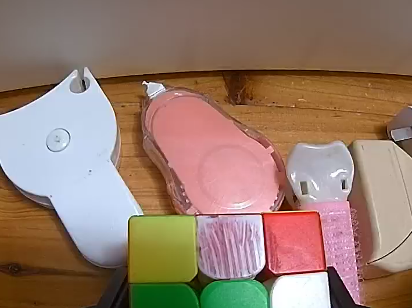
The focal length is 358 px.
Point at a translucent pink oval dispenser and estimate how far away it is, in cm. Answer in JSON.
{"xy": [214, 159], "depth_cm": 14.3}
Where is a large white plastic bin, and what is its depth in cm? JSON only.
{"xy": [199, 11], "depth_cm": 12.6}
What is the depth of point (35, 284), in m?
0.13
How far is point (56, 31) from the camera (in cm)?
12.0
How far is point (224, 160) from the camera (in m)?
0.14
